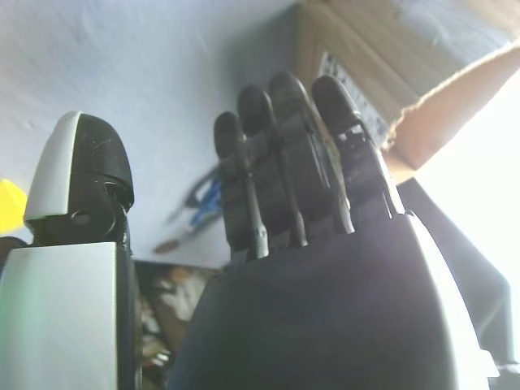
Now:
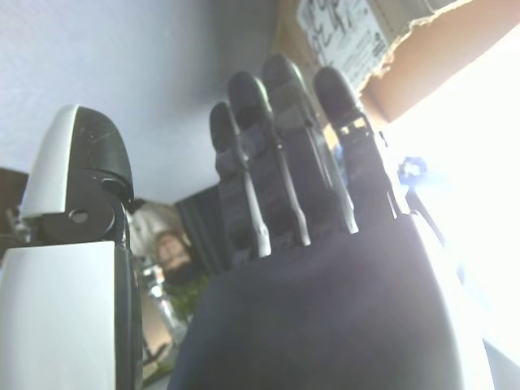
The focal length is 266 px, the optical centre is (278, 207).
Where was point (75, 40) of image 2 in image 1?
[148, 155]
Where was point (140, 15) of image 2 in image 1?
[194, 131]
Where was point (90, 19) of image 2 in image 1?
[159, 140]
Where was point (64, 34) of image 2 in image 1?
[141, 153]
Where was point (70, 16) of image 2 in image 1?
[145, 141]
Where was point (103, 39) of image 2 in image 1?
[168, 151]
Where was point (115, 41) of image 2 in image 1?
[176, 151]
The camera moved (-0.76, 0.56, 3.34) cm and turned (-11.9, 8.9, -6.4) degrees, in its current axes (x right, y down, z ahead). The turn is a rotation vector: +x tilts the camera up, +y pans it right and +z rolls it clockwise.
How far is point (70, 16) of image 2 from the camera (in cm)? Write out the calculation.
Same point in image 1: (145, 141)
Lens distortion: too large to triangulate
Depth ≈ 18.6 cm
